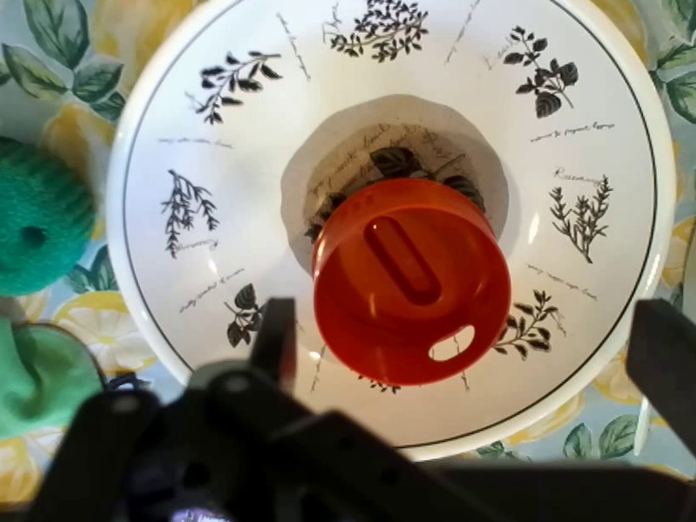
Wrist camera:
1. For this photo, is the surface at column 104, row 493 or the sponge at column 8, row 217 closer to the camera?
surface at column 104, row 493
2. depth check: the surface at column 580, row 517 beyond the white plate at column 263, row 179?
No
3. Guess how far the orange bowl at column 411, row 281 is from the lens. [m] Round it. Leave out the unit.
0.43
4. I'd like the distance from the camera to the surface at column 655, row 60. [m] Round it. Leave out the unit.
0.39
5. Camera-to-surface at column 33, row 412 range in m? Round it. Leave out the unit.
0.46
6. Which is the closer of the two, the surface at column 366, row 26 or the surface at column 93, row 414?
surface at column 93, row 414
7. Distance of the white plate at column 263, row 179 relative to the sponge at column 8, row 217 in m? Round it. Leave out the unit.
0.16
